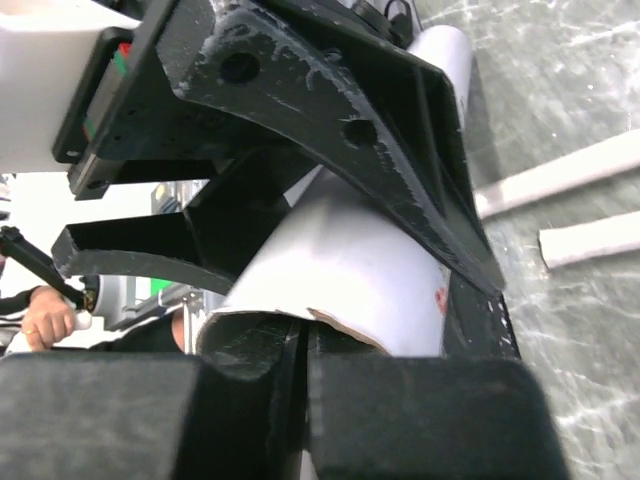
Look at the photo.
Please report the left/right offset of the white cardboard tube at (612, 235) from the gripper.
[1] left by 20.5 cm [2] right by 20.5 cm
[2]
How far ahead of the fingertips is the white cardboard tube at (612, 235), measured along the gripper's pointing direction?
[1] 9.7 cm [2] 6.6 cm
[1]
